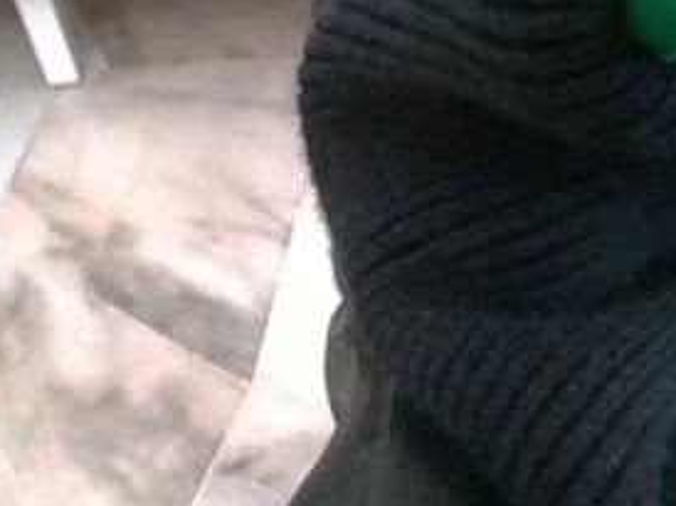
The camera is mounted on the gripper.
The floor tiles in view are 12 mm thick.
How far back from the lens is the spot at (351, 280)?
Looks like 7.0 cm.
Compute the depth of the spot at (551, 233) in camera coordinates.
Somewhere near 6.0 cm.
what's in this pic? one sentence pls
A close-up of dark ribbed knit fabric on the right, with a pale, mottled tiled floor to the left.
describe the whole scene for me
Dark, ribbed knit fabric fills most of the right side, with a bit of something green at the top right corner. To the left is a brightly lit floor with pale, blotchy tiles, and a white post-like piece shows at the top left. The image is fairly blurry and the floor is washed out in places.
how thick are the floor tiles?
12 mm
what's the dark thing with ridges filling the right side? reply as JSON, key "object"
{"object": "ribbed knit fabric"}
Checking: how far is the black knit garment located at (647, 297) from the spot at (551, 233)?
I get 0.8 cm.
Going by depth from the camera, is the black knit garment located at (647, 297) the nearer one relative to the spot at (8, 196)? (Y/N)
Y
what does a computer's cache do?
It keeps frequently used data close at hand so it can be accessed faster.
